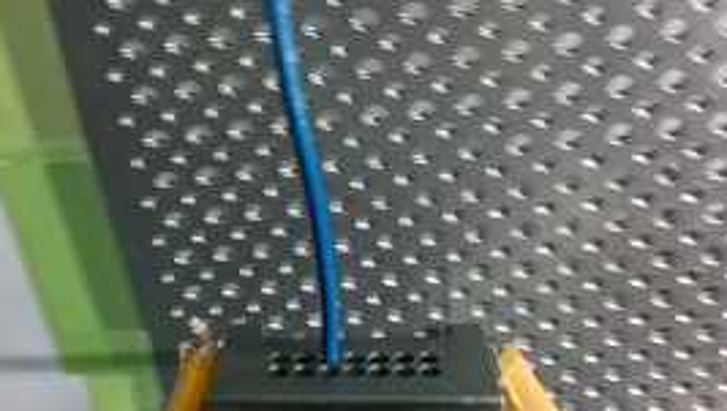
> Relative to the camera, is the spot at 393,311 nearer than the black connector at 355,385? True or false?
False.
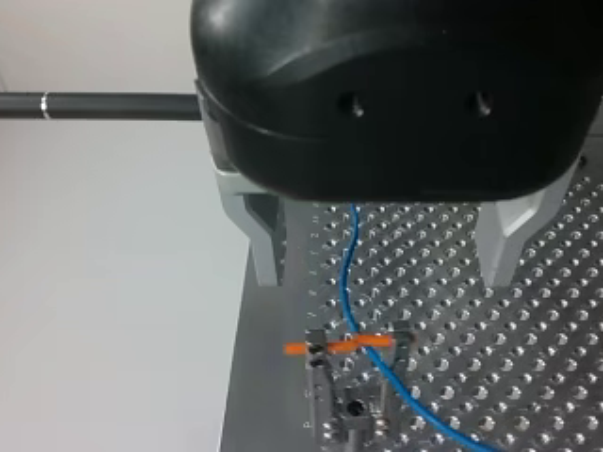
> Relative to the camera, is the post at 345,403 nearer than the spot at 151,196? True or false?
True.
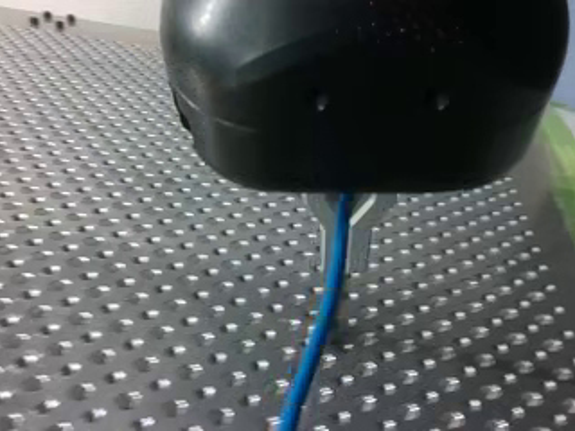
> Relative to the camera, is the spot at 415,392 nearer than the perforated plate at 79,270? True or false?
True.
